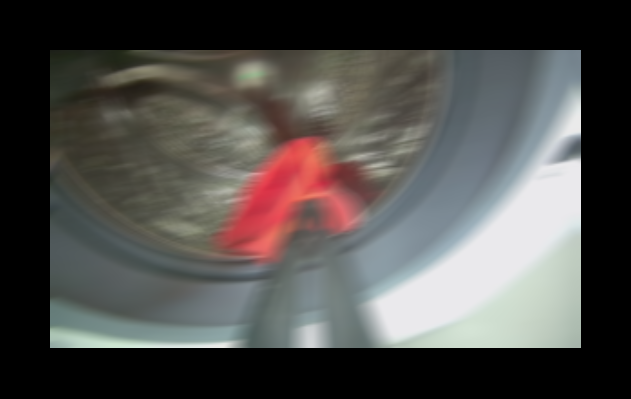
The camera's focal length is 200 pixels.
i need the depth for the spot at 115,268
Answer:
The spot at 115,268 sits about 14.5 centimeters away.
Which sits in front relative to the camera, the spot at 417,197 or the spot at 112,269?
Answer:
The closer one is the spot at 112,269.
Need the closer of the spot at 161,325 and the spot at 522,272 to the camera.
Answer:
Looks like the spot at 161,325.
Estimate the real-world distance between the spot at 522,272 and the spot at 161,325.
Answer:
Straight line: 36.7 centimeters.
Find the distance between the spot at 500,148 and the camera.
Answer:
It's 14.0 centimeters away.
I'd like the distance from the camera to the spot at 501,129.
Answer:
I'd say 13.6 centimeters.
